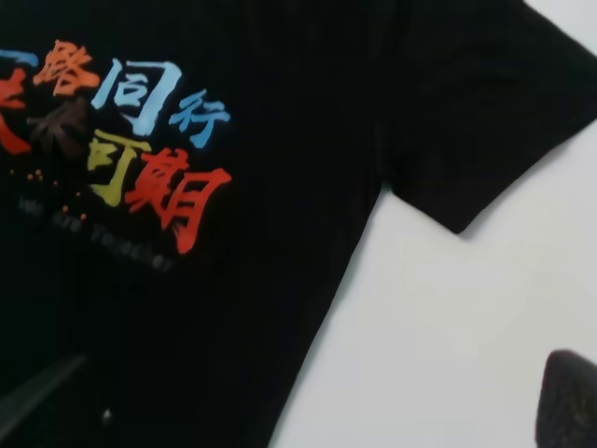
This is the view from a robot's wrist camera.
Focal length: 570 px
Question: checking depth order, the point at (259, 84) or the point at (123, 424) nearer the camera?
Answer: the point at (123, 424)

